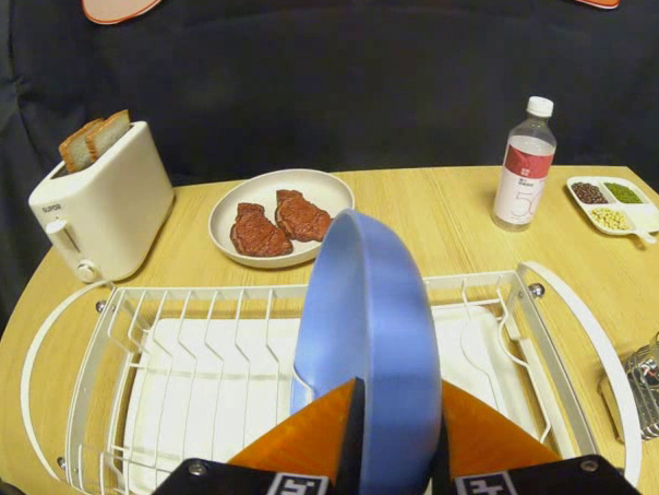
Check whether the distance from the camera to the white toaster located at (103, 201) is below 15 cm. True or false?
False
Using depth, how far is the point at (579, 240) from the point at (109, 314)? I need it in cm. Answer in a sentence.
My estimate is 55 cm.
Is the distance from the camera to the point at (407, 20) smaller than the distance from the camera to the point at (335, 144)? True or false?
True
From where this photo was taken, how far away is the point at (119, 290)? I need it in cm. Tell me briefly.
Roughly 29 cm.
